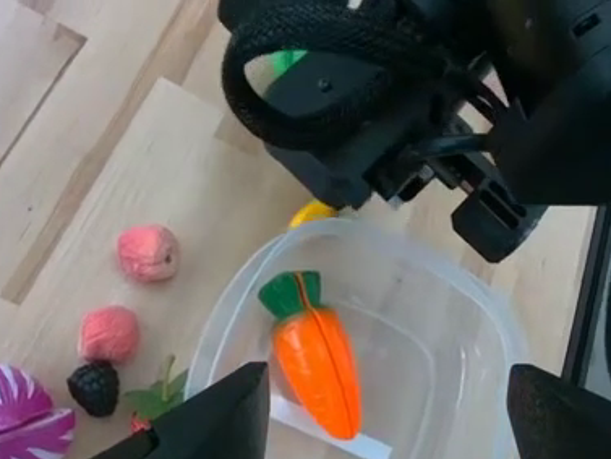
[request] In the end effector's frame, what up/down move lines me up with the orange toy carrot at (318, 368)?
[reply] 2.8 inches down
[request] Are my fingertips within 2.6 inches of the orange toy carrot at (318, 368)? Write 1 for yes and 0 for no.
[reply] 0
